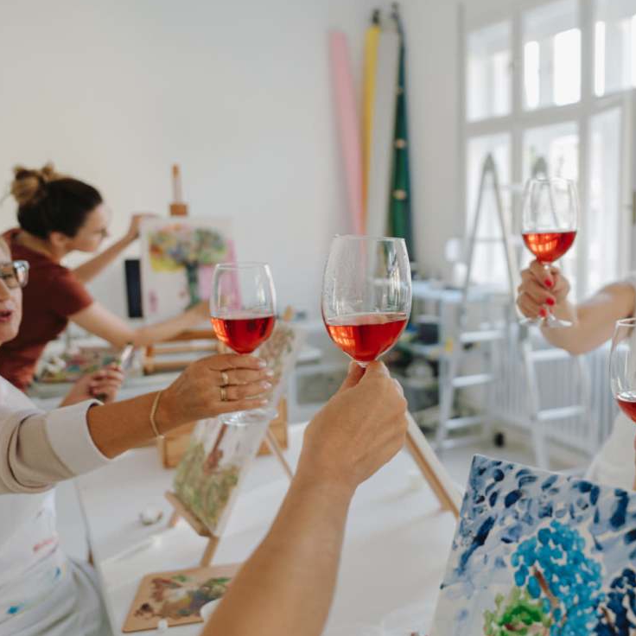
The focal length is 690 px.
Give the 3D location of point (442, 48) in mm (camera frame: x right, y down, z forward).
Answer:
(884, -1917, 4899)

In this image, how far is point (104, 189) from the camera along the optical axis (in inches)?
184

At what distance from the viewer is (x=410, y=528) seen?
1.64 meters

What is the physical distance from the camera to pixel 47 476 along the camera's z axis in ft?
3.71

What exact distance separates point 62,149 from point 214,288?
3905 mm

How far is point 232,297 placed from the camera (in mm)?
1093

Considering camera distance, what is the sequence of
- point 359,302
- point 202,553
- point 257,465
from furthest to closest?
point 257,465, point 202,553, point 359,302

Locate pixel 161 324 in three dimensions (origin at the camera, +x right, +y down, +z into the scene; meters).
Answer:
(-0.63, 0.03, 2.81)

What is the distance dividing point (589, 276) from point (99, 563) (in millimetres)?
3396

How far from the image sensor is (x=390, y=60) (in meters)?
5.27

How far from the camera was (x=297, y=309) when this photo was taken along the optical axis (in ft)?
17.2

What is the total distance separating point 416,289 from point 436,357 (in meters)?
0.49

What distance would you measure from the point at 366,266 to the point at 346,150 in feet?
15.4

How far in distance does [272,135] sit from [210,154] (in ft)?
1.68

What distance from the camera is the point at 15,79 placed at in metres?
4.42

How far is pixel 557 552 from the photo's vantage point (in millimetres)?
663

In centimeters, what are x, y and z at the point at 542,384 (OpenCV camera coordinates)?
(139, 41, 424)

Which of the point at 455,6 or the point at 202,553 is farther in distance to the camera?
the point at 455,6

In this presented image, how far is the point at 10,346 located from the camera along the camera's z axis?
2.27 metres

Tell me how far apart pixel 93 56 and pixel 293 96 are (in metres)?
1.43

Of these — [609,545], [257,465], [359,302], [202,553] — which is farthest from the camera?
[257,465]

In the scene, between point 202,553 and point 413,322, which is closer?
point 202,553

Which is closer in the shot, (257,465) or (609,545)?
(609,545)
